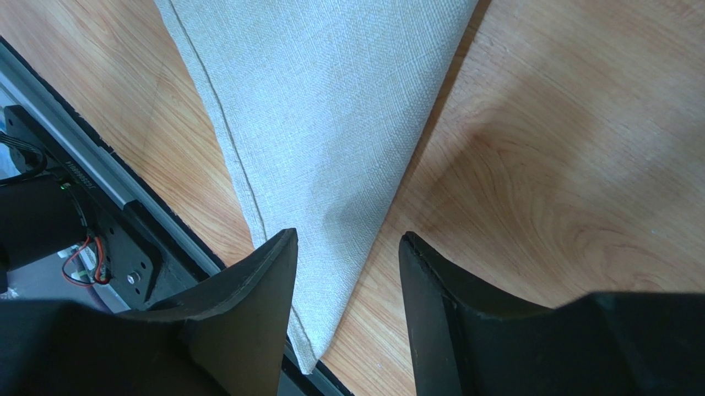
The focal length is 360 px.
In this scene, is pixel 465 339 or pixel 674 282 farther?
pixel 674 282

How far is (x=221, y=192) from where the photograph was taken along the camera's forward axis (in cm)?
21.4

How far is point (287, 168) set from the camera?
178mm

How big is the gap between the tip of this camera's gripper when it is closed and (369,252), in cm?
2.7

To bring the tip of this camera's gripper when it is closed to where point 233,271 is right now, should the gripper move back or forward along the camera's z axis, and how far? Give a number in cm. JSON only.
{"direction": "back", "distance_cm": 5.2}

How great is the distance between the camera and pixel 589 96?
107mm

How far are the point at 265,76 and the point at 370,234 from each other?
0.288ft

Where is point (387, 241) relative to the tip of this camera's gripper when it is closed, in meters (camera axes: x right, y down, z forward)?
(0.019, 0.004, 0.015)

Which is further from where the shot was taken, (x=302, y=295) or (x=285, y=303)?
(x=302, y=295)

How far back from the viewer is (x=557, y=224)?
0.409 feet

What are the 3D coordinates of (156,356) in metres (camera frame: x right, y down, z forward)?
(-0.027, 0.022, 0.049)

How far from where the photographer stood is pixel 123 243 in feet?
0.920

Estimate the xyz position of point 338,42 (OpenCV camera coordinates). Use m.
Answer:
(-0.004, -0.061, 0.140)

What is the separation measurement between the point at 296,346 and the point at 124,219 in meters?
0.174

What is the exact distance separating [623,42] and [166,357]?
0.132 m

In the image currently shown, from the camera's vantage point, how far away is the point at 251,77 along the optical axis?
16.8 centimetres

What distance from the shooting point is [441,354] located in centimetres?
7.8

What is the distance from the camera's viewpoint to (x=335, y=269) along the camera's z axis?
0.185m

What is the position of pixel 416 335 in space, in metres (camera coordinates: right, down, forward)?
(0.021, 0.042, 0.108)

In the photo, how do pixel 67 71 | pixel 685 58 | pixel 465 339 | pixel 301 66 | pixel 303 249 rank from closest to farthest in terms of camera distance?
pixel 465 339 → pixel 685 58 → pixel 301 66 → pixel 303 249 → pixel 67 71

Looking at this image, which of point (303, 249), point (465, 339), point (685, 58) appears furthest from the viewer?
point (303, 249)

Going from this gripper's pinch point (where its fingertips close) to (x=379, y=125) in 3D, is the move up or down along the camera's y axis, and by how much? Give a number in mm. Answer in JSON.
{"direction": "up", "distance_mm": 46}

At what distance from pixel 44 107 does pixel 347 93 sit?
300 mm

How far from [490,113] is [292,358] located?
8.56 inches

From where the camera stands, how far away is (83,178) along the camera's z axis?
0.289 metres

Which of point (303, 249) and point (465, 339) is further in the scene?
point (303, 249)
